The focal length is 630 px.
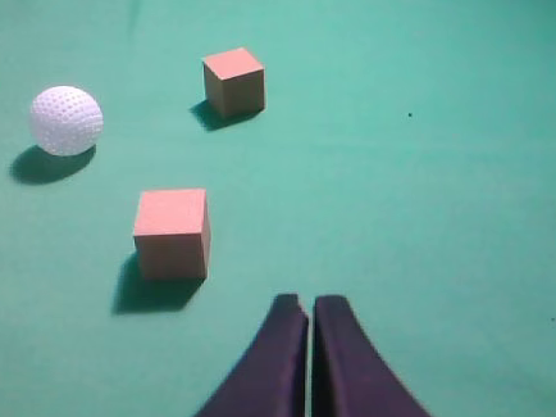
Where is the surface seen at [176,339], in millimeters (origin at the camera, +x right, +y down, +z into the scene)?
(-43, 55, 276)

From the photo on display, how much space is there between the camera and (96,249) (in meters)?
0.32

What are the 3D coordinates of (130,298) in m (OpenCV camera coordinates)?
(-0.066, 0.040, 0.294)

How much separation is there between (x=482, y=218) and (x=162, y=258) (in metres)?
0.16

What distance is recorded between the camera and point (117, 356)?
0.889 feet

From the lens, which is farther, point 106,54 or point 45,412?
point 106,54

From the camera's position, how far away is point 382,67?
44.5cm

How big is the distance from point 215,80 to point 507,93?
19.6cm

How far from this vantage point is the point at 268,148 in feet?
1.24

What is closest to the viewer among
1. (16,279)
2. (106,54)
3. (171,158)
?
(16,279)

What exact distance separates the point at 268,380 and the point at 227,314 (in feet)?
0.66

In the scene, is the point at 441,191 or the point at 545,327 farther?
the point at 441,191

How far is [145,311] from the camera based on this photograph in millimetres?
287

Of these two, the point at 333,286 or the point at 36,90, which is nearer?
the point at 333,286

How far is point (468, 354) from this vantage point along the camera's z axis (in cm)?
26.5

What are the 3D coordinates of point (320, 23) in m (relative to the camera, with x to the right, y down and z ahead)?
(0.035, -0.150, 0.500)

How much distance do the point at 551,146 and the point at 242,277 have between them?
8.04 inches

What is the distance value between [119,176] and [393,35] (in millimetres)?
247

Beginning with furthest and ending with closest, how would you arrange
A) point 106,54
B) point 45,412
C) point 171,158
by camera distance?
point 106,54, point 171,158, point 45,412

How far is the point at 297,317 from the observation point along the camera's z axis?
0.10 metres

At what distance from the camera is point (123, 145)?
1.253 feet

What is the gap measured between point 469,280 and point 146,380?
5.87 inches

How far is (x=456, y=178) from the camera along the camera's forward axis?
0.35m
